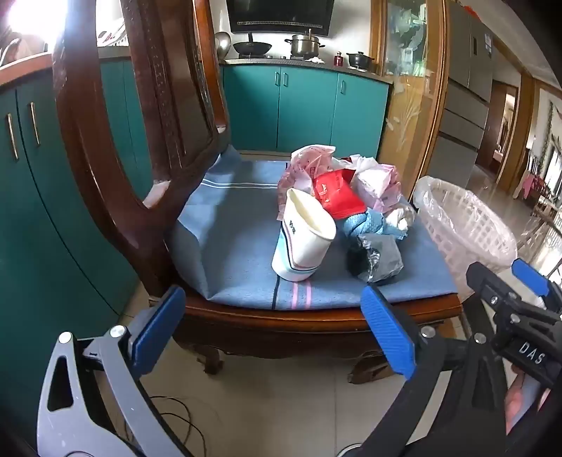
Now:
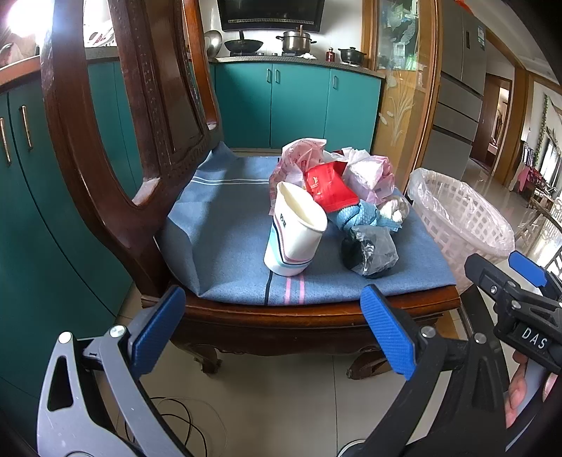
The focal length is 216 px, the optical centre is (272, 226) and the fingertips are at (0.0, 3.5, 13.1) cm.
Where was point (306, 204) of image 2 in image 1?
[315, 211]
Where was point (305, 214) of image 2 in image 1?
[313, 221]
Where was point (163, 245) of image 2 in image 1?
[172, 247]
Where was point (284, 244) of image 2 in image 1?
[293, 250]
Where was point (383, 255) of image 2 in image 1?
[388, 263]
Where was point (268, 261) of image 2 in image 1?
[276, 266]
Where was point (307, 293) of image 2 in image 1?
[314, 299]
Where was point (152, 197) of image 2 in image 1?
[162, 200]
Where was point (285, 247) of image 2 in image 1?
[293, 253]
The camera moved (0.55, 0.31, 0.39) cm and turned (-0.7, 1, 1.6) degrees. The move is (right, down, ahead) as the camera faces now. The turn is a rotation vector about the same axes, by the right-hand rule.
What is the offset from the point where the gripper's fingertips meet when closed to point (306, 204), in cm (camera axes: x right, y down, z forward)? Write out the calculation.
In image 1: (315, 211)
Lens distortion: small
Without the rotation = (315, 211) rotated by (0.7, -1, -1.6) degrees = (311, 207)
Disparity in x = 311 - 306 = 5 px, too small to triangulate
Depth by eye ~ 20.3 cm
Right of the camera ~ 3.3 cm
Down from the camera ~ -2.2 cm
From the fingertips = (right, down, depth) - fingertips = (3.3, -2.2, 20.3) - (0.0, 3.5, 13.1) = (3.3, -5.7, 7.2) cm
Between the fingers? no
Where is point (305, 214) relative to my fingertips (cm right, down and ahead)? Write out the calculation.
In image 1: (313, 221)
Lens distortion: small
Without the rotation = (313, 221) rotated by (0.7, -1, -1.6) degrees = (309, 217)
Disparity in x = 309 - 305 = 4 px, too small to triangulate
Depth by eye ~ 19.1 cm
Right of the camera = (x - centre x) * depth / focal length = (305 - 272) * 19.1 / 216 = 2.9 cm
Down from the camera = (y - centre y) * depth / focal length = (214 - 226) * 19.1 / 216 = -1.1 cm
From the fingertips = (right, down, depth) - fingertips = (2.9, -1.1, 19.1) - (0.0, 3.5, 13.1) = (2.9, -4.6, 6.0) cm
Between the fingers? no
